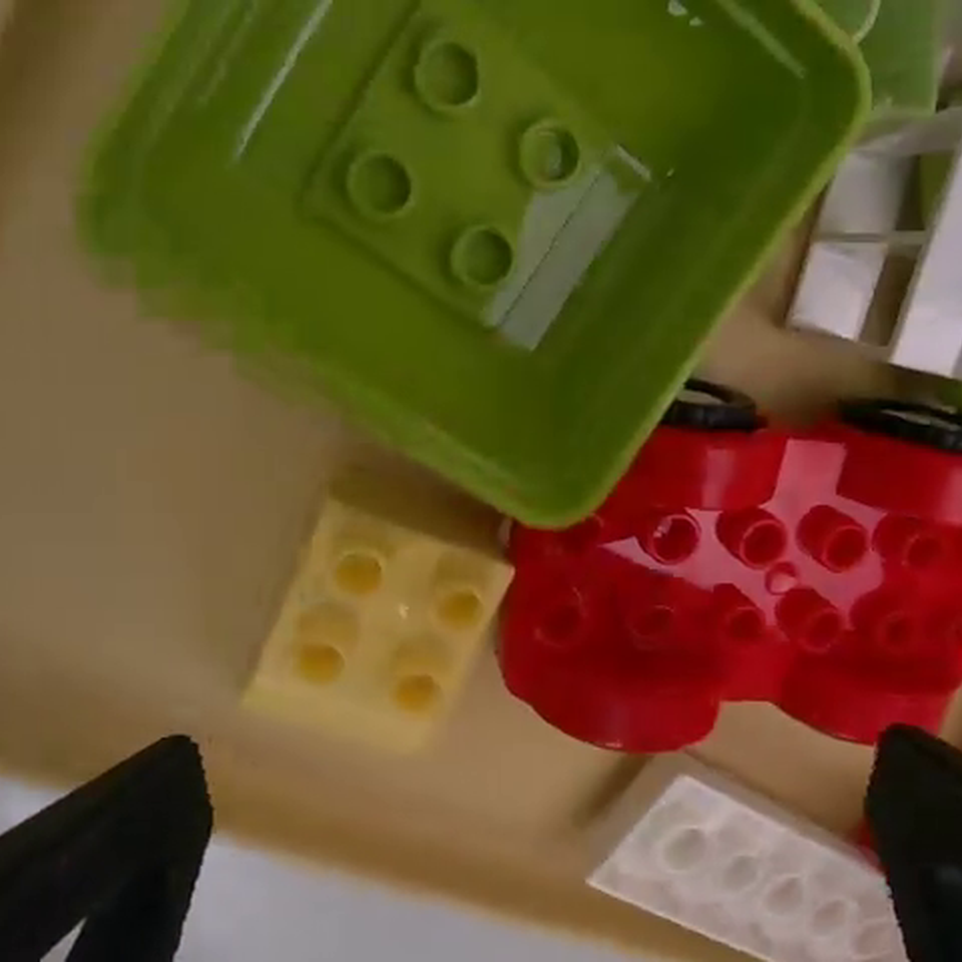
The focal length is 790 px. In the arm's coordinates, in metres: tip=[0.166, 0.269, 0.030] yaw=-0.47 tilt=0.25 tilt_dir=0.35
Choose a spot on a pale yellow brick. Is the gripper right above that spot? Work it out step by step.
Pale yellow brick: at (383, 622)
Where the gripper would land: (495, 612)
Offset right in the image ≈ -0.020 m
Offset up in the image ≈ 0.000 m
Image right, in the arm's axes = (cos(yaw), sin(yaw)) = (cos(-0.47), sin(-0.47)) = (0.892, -0.453)
Image up, in the arm's axes = (-sin(yaw), cos(yaw)) = (0.453, 0.892)
Move = offset right × image right + offset up × image up = -0.020 × (0.892, -0.453) + 0.000 × (0.453, 0.892) = (-0.018, 0.009) m
Goal = tip + move = (0.166, 0.269) + (-0.018, 0.009) = (0.148, 0.278) m
Length of the move = √((-0.018)² + 0.009²) = 0.02012 m
Lined up (within 0.02 m)? 0.02012 ≥ 0.02, so no
